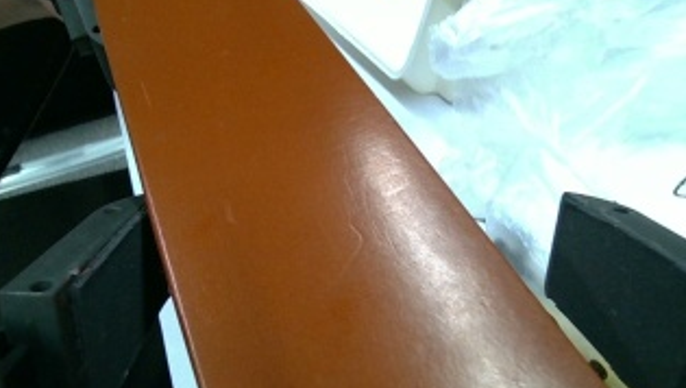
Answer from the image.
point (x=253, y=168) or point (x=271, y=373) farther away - Point (x=253, y=168).
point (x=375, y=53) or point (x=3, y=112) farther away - Point (x=3, y=112).
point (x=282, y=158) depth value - 88mm.
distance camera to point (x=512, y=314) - 71mm.
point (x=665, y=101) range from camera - 249mm.
